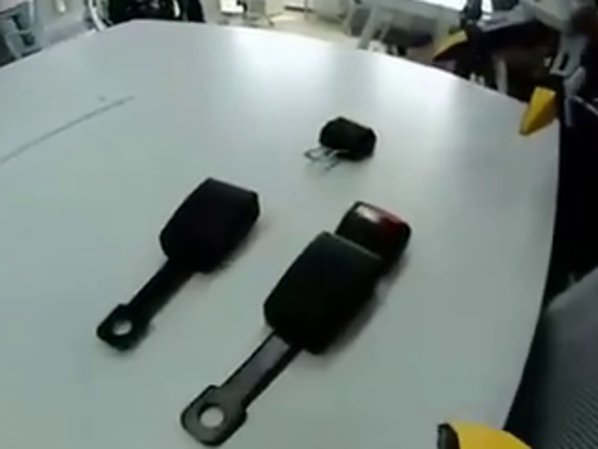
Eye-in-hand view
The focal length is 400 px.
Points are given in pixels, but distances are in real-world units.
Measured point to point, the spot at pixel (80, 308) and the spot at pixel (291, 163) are 0.243 m apart.
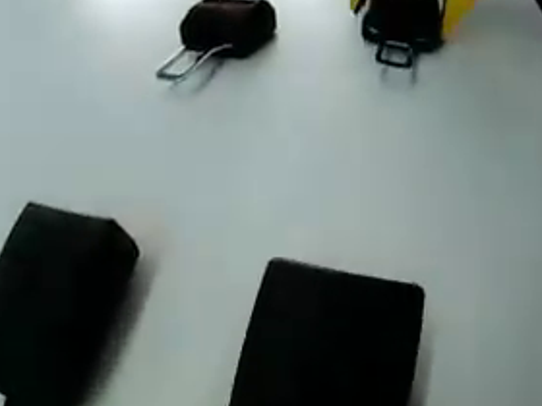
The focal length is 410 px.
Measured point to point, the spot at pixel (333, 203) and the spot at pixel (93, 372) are 0.117 m apart.
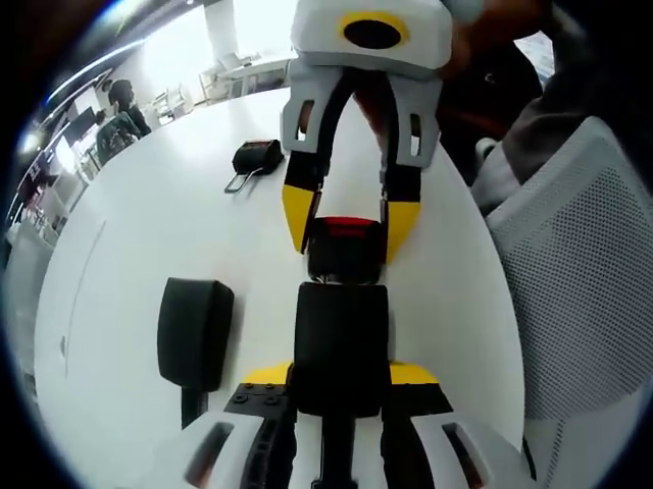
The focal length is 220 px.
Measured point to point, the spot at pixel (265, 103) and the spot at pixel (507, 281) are 0.523 m apart.
